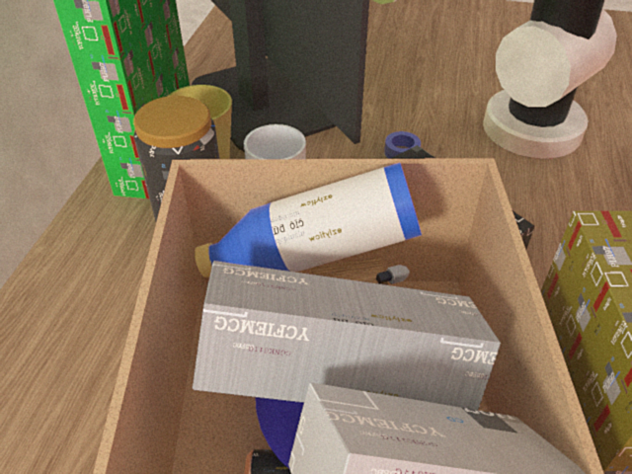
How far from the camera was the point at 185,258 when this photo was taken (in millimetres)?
587

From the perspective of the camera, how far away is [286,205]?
1.758 ft

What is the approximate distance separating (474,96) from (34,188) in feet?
2.510

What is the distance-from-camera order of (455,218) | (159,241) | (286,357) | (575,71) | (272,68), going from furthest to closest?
(272,68), (575,71), (455,218), (159,241), (286,357)

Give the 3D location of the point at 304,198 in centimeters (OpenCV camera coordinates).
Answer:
(-1.0, -3.3, 53.5)

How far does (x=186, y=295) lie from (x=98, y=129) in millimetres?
255

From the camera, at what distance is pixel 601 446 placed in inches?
16.89

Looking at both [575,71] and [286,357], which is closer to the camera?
[286,357]

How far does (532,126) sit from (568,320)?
16.81 inches

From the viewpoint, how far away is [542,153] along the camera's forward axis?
2.733 ft

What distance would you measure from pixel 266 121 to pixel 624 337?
60.9cm

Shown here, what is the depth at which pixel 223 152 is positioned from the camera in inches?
31.19

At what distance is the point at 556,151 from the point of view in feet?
2.730

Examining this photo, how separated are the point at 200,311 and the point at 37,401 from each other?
0.581 ft

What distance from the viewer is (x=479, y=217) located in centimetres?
59.3

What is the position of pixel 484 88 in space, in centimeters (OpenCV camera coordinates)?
(26.9, -23.8, 97.3)

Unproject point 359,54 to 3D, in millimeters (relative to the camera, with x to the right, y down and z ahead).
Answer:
(46, -189, 632)

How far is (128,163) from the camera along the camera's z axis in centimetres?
74.4

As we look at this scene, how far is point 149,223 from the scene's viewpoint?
75.1 cm

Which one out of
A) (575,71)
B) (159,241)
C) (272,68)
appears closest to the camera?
(159,241)

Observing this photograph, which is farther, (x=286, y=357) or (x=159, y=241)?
(x=159, y=241)

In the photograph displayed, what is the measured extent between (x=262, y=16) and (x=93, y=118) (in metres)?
0.268
